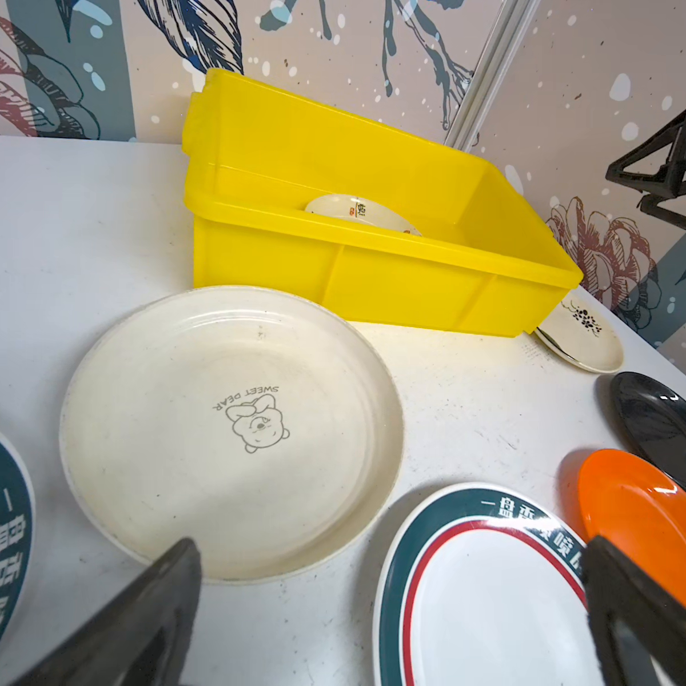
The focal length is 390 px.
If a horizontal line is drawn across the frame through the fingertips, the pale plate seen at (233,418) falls above it.
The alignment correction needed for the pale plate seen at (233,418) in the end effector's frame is 10 cm left and 8 cm down.
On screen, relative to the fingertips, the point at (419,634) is lower.
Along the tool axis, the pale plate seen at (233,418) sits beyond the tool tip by 15 cm.
